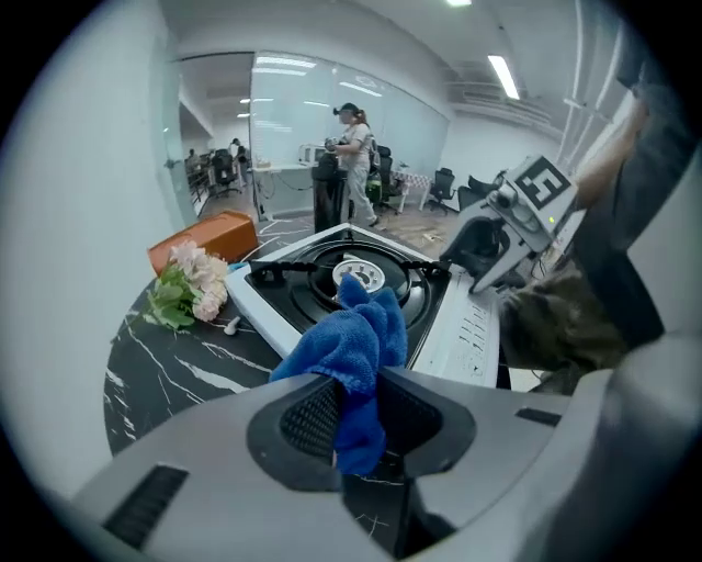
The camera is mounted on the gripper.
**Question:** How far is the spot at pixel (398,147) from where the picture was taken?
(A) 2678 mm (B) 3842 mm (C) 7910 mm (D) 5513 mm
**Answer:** A

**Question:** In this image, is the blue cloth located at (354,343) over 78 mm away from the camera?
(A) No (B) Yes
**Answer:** B

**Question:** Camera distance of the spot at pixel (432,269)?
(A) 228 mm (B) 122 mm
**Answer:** A

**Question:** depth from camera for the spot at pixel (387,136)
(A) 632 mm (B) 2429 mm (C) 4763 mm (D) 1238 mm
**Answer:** B

